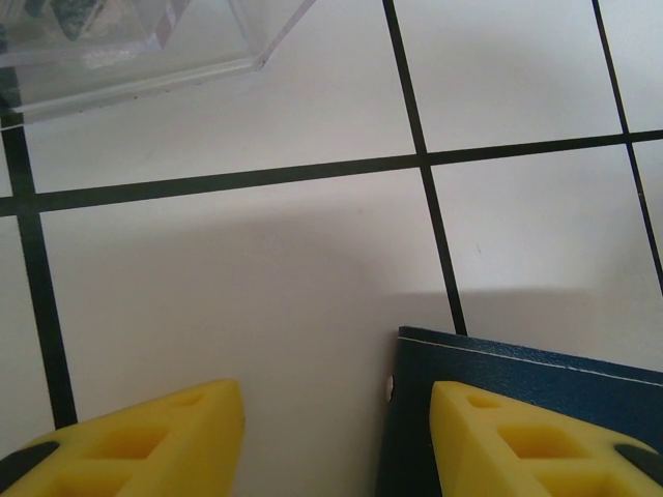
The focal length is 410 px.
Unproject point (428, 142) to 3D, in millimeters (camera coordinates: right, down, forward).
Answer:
(30, -33, 123)

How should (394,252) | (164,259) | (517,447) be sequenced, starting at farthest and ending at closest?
1. (394,252)
2. (164,259)
3. (517,447)

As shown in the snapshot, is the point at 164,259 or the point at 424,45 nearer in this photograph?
the point at 164,259

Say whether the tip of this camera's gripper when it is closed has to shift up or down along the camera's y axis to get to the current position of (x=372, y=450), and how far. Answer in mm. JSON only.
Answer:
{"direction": "down", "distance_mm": 18}

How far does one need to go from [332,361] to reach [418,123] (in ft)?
0.242

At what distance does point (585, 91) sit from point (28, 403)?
19.6 centimetres

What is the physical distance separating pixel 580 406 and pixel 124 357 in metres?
0.106

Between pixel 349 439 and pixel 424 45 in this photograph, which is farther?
pixel 424 45

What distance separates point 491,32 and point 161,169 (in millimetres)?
119

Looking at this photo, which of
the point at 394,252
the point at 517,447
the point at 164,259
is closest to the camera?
the point at 517,447

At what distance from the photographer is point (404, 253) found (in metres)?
0.116

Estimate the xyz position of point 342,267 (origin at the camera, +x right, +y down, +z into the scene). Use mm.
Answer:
(3, 4, 108)

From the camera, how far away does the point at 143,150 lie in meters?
0.093

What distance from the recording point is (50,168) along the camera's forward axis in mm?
85

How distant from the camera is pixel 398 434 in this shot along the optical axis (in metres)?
0.098

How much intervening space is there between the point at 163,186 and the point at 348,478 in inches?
3.32

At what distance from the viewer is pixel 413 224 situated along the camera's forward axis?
0.118 m

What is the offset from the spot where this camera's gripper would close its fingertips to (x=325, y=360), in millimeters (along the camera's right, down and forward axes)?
(-2, -6, 10)

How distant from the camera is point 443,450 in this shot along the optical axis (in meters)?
0.085

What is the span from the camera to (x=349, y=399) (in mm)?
105

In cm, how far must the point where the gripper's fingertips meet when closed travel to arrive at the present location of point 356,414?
1.5

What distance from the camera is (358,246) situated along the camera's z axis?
111mm

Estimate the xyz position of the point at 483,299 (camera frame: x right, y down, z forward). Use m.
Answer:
(0.047, 0.015, 0.125)

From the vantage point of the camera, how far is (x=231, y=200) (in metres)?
0.099

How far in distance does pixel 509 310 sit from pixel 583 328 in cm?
3.4

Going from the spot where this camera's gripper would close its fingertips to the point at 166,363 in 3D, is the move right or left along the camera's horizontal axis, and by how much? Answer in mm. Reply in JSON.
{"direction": "left", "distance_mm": 37}

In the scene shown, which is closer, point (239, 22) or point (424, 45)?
point (239, 22)
